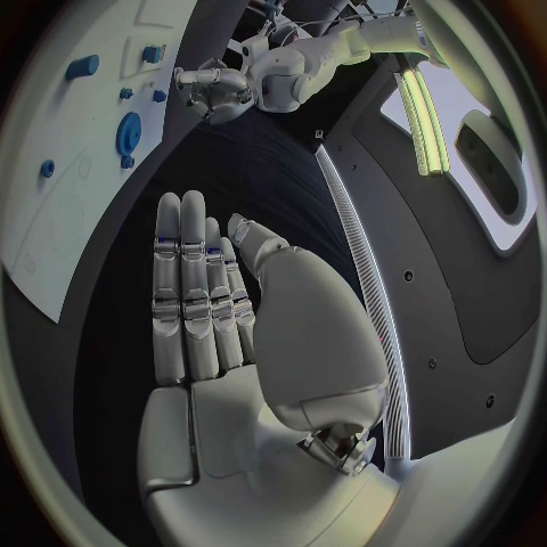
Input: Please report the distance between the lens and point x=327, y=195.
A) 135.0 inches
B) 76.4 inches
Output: B) 76.4 inches
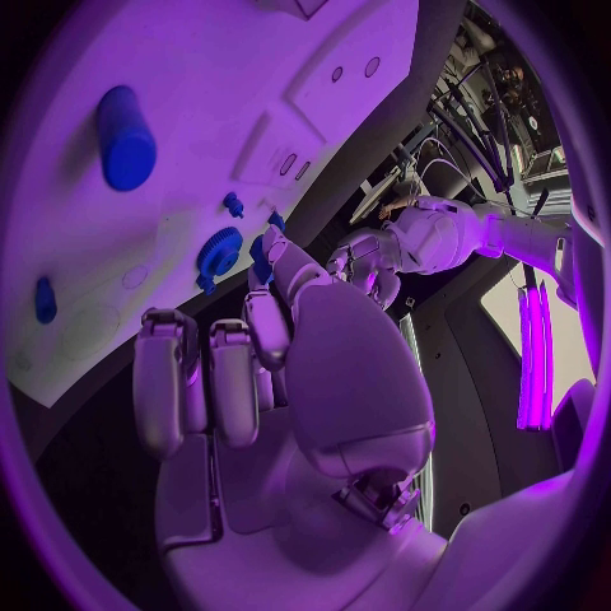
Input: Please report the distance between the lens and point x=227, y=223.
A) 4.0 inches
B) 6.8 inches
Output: B) 6.8 inches
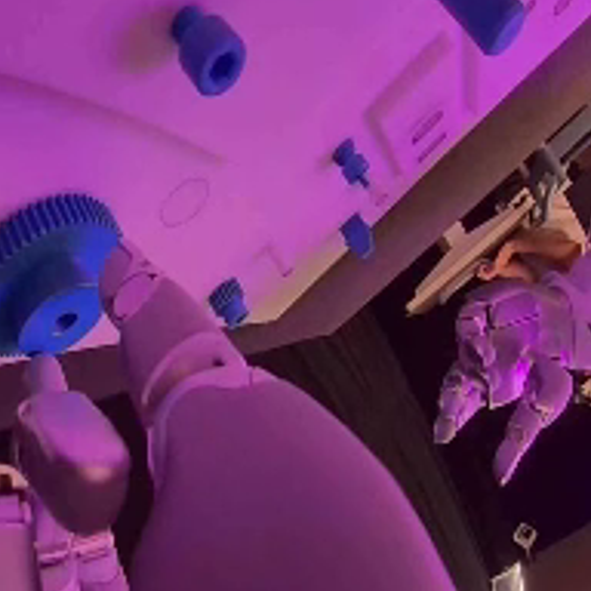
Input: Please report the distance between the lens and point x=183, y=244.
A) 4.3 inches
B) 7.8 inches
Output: B) 7.8 inches
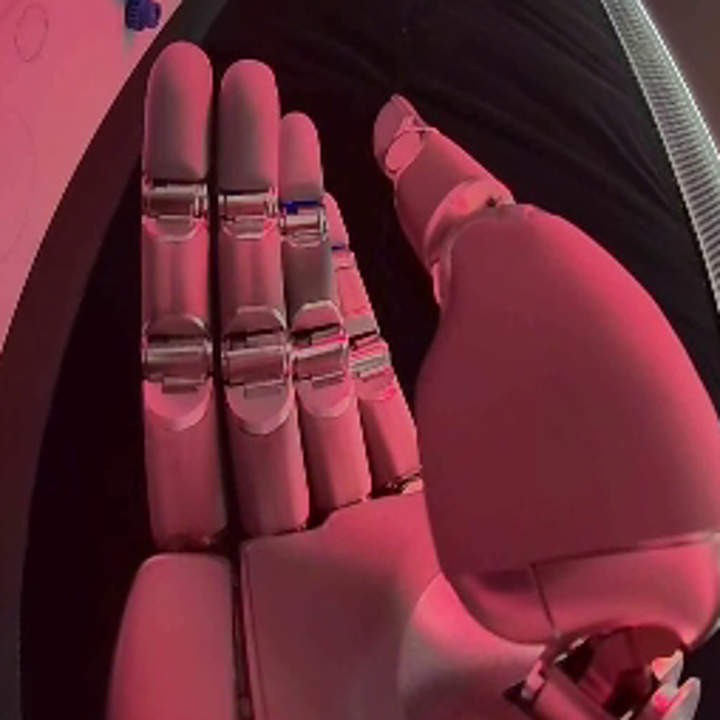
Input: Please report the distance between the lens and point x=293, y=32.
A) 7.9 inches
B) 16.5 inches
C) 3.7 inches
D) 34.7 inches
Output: D) 34.7 inches
